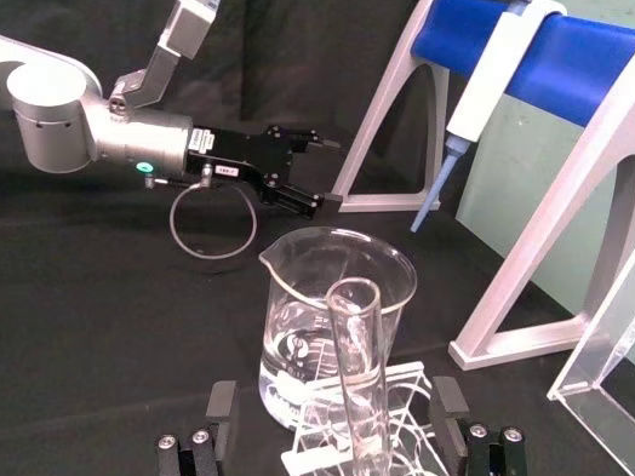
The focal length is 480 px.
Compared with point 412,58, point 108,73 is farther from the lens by 222 mm.
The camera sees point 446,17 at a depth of 493 mm.
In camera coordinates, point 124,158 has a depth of 418 mm.
